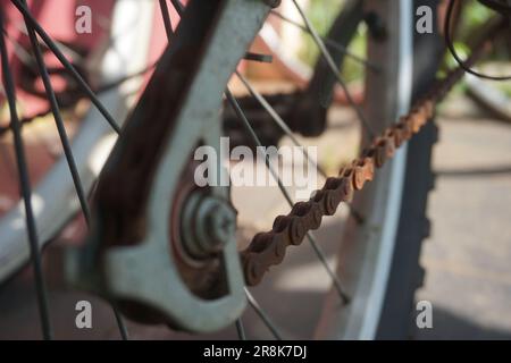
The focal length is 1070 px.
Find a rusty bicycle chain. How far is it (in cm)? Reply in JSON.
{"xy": [346, 180], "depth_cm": 57.2}
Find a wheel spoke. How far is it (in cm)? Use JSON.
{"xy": [59, 123], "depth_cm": 54.0}
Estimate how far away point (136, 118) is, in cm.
44.9
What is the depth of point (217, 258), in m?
0.472
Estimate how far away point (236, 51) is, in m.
0.462
